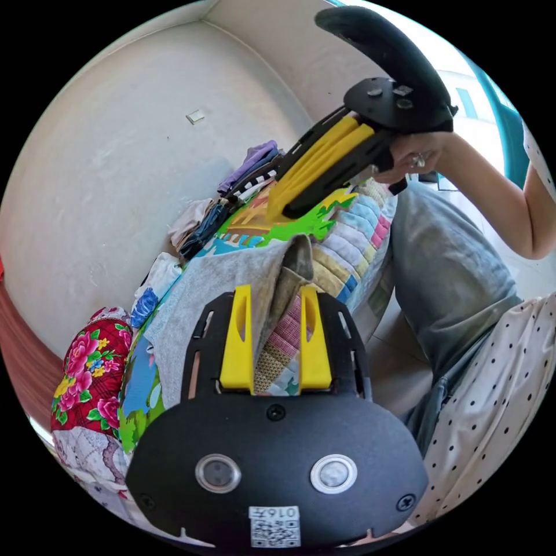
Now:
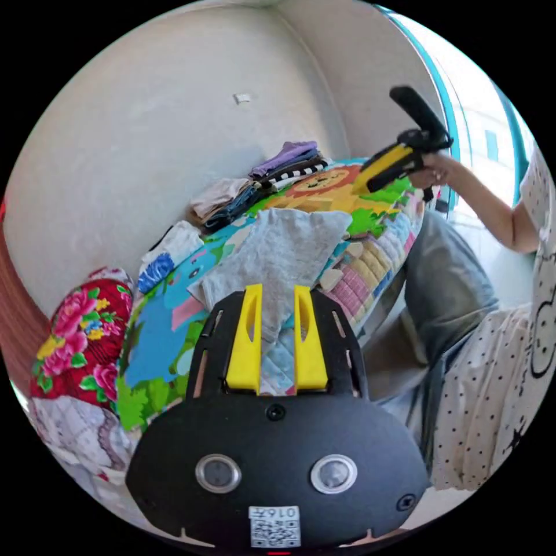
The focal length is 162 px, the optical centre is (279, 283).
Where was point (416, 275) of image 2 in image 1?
[405, 268]
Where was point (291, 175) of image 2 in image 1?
[255, 182]
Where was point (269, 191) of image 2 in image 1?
[238, 204]
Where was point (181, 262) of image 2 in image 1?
[164, 294]
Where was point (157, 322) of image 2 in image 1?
[143, 358]
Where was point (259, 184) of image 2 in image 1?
[225, 200]
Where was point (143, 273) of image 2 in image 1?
[134, 309]
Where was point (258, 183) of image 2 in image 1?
[223, 199]
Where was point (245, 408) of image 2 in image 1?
on the gripper
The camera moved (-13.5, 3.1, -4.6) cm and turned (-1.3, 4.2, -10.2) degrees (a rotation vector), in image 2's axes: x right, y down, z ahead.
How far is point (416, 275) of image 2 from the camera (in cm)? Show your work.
In image 1: (405, 268)
Lens distortion: too large to triangulate
Estimated depth ~ 37.4 cm
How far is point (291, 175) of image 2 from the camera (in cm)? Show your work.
In image 1: (255, 182)
Lens distortion: too large to triangulate
Estimated depth ~ 71.7 cm
